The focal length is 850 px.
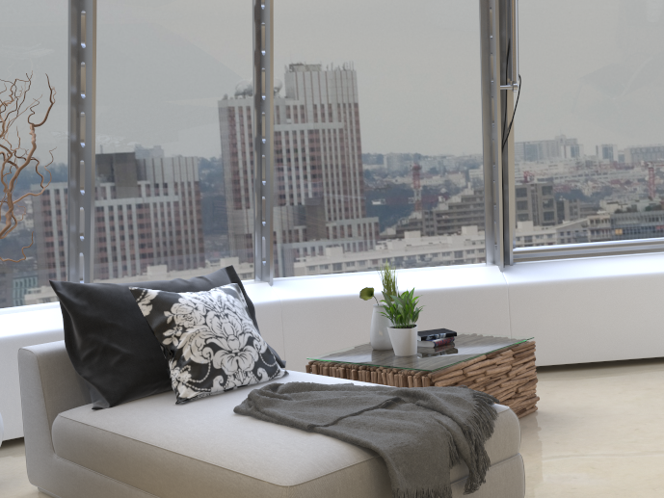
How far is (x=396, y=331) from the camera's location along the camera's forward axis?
4560 millimetres

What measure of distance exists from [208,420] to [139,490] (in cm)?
36

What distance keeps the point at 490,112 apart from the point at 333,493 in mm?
3728

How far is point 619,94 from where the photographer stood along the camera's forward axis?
19.1ft

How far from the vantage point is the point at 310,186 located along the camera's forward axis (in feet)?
20.0

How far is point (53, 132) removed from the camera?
5288 mm

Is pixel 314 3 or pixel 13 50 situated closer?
pixel 13 50

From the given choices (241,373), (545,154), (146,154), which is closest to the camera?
(241,373)

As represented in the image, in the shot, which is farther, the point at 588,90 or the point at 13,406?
the point at 588,90

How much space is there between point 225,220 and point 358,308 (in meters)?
1.13

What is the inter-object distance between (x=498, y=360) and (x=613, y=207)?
2.16m

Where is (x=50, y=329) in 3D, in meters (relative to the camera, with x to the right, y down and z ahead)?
(-1.63, 0.47, 5.13)

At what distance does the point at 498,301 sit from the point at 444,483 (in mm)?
2946

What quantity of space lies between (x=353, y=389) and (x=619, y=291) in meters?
2.92

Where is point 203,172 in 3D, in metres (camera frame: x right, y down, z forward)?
(-0.86, -0.52, 5.85)

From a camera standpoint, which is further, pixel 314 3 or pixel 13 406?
pixel 314 3

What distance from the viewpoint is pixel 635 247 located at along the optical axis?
6022 millimetres

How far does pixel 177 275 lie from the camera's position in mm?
5999

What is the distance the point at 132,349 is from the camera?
3.91m

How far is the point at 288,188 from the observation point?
240 inches

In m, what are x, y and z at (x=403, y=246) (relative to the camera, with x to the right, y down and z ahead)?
(0.52, -0.02, 6.24)

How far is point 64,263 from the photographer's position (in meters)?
5.58

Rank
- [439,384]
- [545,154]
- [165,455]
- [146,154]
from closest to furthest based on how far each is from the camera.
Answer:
[165,455]
[439,384]
[146,154]
[545,154]
